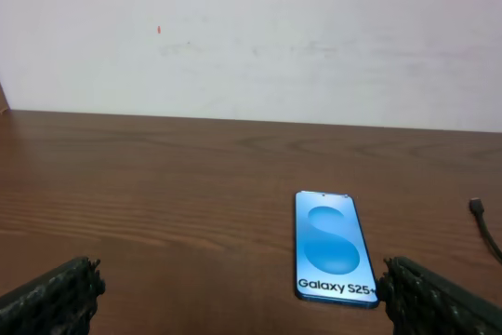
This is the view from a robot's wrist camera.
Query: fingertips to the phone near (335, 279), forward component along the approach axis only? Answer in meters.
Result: 0.134 m
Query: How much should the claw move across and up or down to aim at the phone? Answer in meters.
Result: 0.091 m to the right / 0.143 m down
